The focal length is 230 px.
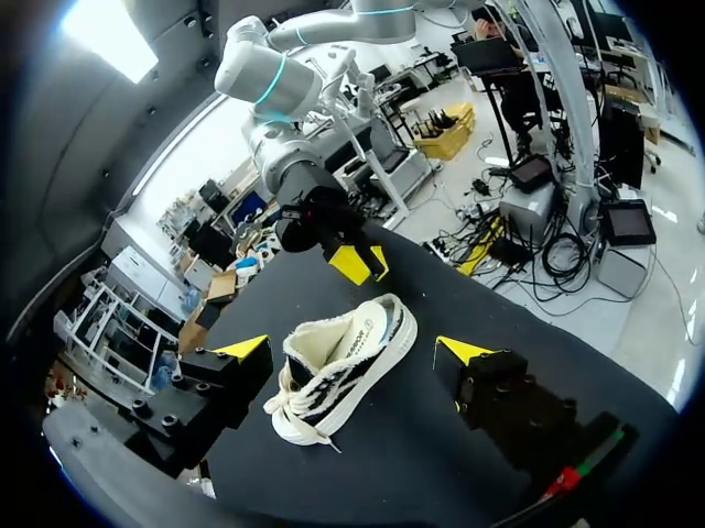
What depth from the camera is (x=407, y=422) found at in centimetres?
21.4

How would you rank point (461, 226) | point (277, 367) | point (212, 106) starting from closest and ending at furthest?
point (277, 367)
point (461, 226)
point (212, 106)

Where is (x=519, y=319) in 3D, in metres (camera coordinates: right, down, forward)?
(0.190, 0.071, 0.214)

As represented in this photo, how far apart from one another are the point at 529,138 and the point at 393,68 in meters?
4.84

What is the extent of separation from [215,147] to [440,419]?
497.2 centimetres

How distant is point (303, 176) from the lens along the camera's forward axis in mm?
279

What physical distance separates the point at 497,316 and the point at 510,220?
883mm

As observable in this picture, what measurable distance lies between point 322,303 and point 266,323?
17.9cm

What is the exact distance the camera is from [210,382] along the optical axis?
61mm

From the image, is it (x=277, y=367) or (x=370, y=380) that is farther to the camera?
(x=277, y=367)

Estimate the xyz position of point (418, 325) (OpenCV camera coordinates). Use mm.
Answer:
(85, 90, 296)

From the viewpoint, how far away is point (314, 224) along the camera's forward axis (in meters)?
0.27

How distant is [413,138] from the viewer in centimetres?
214.9

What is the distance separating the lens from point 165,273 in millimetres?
3414

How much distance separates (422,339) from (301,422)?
7.35 inches

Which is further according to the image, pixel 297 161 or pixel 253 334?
pixel 253 334

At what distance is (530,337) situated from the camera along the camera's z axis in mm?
193

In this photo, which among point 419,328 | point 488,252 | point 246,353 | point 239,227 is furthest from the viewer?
point 239,227

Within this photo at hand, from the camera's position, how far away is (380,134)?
1.77 metres

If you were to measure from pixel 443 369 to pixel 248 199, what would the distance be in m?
4.66

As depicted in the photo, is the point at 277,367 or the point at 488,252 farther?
the point at 488,252

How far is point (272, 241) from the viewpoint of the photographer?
1.32 meters

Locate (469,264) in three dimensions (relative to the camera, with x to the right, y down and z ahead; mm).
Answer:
(594, 34, 1101)
